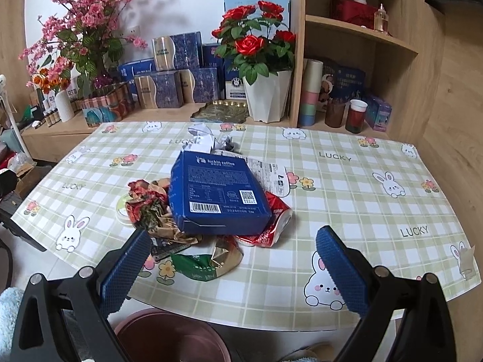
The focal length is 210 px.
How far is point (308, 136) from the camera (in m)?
0.574
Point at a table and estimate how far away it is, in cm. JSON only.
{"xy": [368, 191], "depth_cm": 38.9}
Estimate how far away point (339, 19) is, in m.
0.557
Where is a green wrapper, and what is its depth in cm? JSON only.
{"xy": [200, 263], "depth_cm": 25.5}
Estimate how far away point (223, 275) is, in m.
0.269
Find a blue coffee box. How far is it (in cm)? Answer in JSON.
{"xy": [219, 190], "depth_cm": 28.8}
